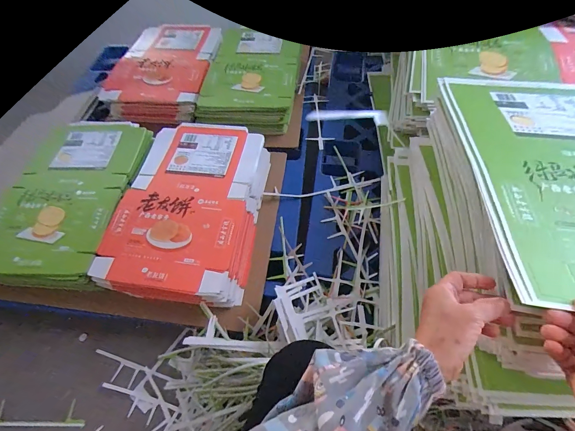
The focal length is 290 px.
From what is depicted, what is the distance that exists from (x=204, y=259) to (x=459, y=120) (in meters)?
0.549

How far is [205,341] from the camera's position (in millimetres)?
586

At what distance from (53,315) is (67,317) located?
0.032 meters

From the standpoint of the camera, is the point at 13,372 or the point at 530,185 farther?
the point at 13,372

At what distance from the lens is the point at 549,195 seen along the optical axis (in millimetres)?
386

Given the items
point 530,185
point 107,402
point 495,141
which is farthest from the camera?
point 107,402

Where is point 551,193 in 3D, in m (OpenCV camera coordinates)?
(0.358, -0.030, 0.387)

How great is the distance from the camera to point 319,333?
0.601 metres

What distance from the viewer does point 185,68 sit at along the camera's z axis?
0.975 m

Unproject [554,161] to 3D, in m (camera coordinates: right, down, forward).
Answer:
(0.393, -0.080, 0.421)

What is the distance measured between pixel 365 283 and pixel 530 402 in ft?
1.153

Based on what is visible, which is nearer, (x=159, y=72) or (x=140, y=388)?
(x=140, y=388)

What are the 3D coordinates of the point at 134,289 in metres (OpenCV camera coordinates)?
(-0.369, 0.177, 0.685)

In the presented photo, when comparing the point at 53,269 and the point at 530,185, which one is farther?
the point at 53,269

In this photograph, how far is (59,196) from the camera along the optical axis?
26.61 inches

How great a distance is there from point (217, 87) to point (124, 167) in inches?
14.78

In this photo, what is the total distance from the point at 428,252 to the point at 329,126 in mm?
608

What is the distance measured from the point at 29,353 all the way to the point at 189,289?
0.468 m

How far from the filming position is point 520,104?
1.726ft

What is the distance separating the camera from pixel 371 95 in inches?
39.43

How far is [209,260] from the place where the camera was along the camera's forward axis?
0.603 meters

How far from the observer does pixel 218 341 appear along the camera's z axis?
0.596m

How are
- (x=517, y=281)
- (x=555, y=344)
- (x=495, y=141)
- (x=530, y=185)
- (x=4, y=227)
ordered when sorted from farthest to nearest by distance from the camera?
1. (x=4, y=227)
2. (x=495, y=141)
3. (x=530, y=185)
4. (x=517, y=281)
5. (x=555, y=344)
